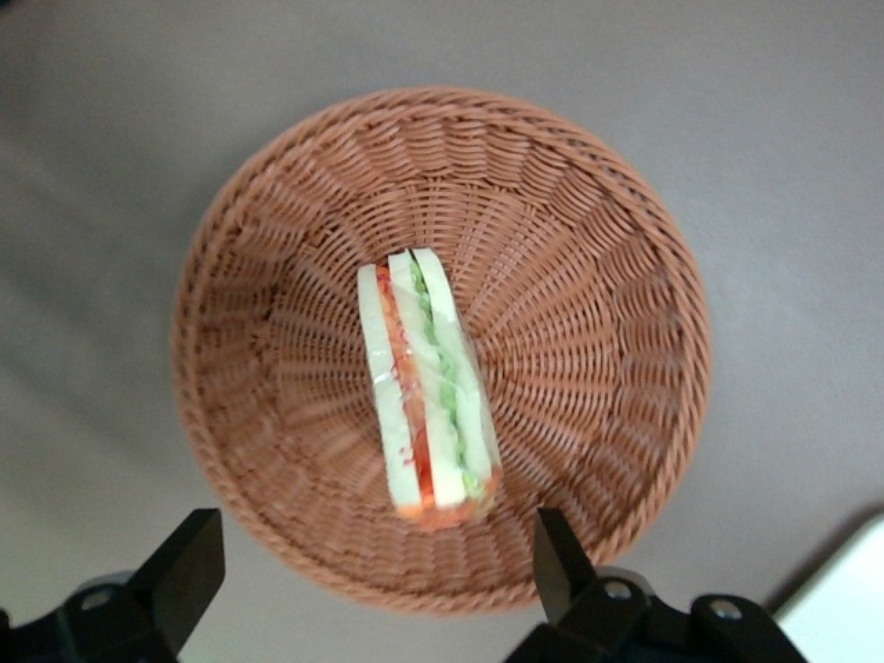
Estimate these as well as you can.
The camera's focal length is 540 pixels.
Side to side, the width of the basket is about 28.7 cm.
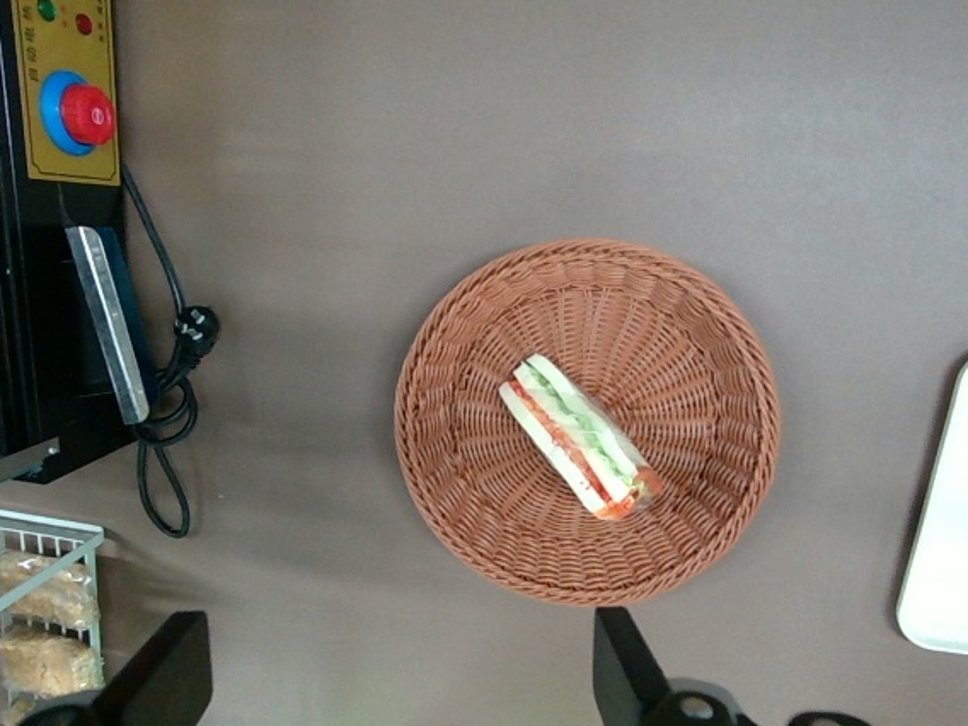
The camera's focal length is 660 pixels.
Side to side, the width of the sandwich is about 5.2 cm.
